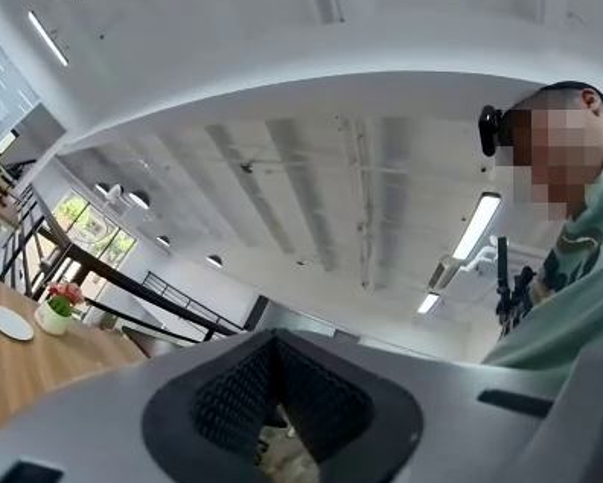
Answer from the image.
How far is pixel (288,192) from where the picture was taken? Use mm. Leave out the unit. 4500
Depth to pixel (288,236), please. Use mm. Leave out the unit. 6383
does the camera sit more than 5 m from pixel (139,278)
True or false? True
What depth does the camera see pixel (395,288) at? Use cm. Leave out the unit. 560
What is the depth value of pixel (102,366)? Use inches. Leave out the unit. 23
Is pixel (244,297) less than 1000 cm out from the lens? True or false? True
